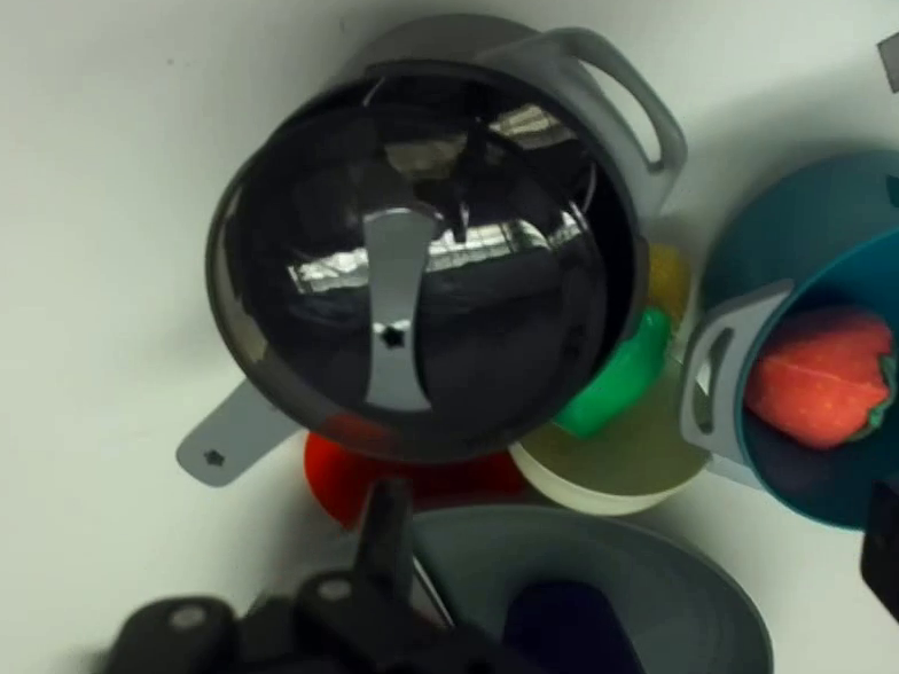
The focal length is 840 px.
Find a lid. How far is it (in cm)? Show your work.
Location: (408, 272)
Endpoints: (263, 150), (547, 419)
Size in pixels = √((547 − 263)² + (419 − 150)²) = 391 px
Actual size ≈ 10.8 cm
Depth = focal length × actual size ÷ size in pixels = 840 × 10.8 ÷ 391 = 23.2 cm
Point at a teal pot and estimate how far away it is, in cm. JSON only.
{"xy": [877, 234], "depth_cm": 23.3}
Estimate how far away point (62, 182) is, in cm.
30.8
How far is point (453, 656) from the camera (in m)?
0.10
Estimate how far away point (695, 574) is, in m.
0.36
